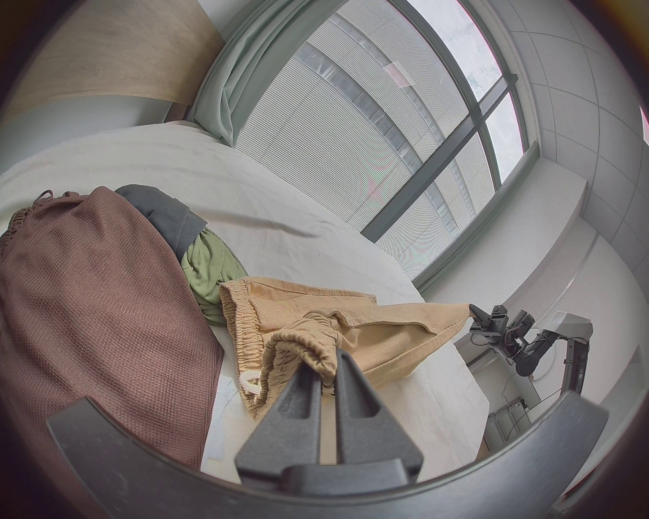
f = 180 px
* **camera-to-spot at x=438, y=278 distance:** 1.8 metres
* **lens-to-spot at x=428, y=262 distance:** 1.9 metres
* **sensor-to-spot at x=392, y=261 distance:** 1.5 metres
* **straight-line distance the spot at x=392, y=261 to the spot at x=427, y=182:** 0.7 metres
